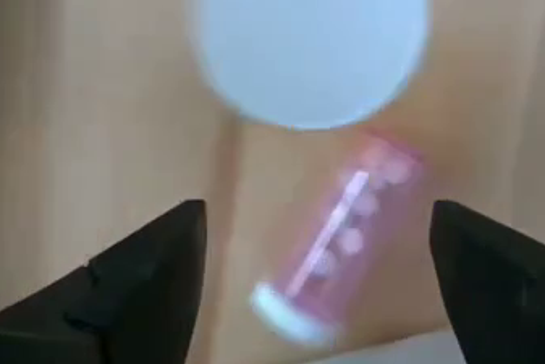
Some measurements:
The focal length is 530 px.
Query: Estimate the straight-line distance from the gripper tips to the pink bottle @ x=338, y=236. No need to be exact.
Result: 63 millimetres
